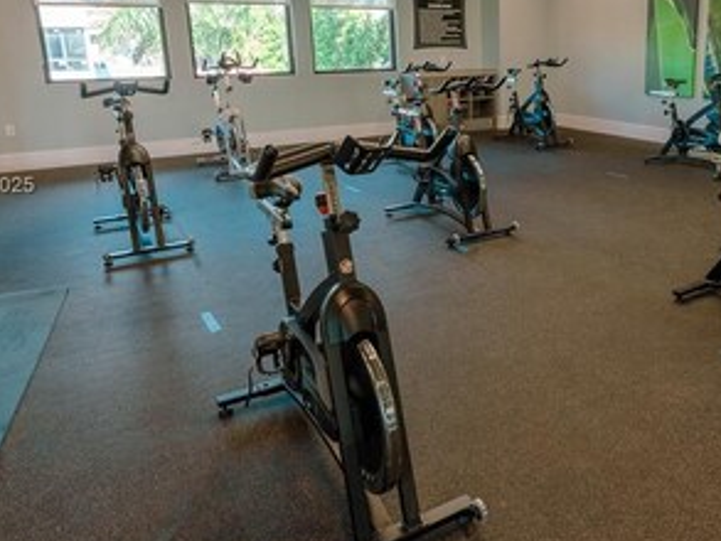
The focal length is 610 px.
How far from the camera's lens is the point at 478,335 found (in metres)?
3.03

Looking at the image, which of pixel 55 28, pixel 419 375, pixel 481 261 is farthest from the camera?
pixel 55 28

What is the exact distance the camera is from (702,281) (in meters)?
3.22

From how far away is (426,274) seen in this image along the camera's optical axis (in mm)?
3863

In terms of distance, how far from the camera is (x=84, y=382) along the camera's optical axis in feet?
10.1

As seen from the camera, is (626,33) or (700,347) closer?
(700,347)

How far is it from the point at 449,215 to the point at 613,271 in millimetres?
1605

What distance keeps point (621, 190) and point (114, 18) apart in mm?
5929

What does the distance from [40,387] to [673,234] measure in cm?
377

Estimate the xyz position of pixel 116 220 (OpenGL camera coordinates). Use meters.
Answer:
(-1.80, 0.46, -5.40)

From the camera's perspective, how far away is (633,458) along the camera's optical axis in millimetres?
2051

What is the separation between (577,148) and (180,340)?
18.5 ft

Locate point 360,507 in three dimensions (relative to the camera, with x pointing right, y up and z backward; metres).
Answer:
(0.03, -0.63, -1.80)

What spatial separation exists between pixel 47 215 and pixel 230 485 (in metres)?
4.30

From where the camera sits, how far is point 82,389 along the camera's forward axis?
3012mm

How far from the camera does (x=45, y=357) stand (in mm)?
3327

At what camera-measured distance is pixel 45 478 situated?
8.09 ft

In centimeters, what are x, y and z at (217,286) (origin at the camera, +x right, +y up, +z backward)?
(-78, -6, -402)

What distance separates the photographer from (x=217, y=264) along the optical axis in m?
4.38

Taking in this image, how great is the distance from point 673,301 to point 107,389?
8.98ft

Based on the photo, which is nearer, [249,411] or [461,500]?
[461,500]

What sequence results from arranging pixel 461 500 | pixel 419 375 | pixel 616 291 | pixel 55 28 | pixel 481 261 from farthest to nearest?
1. pixel 55 28
2. pixel 481 261
3. pixel 616 291
4. pixel 419 375
5. pixel 461 500
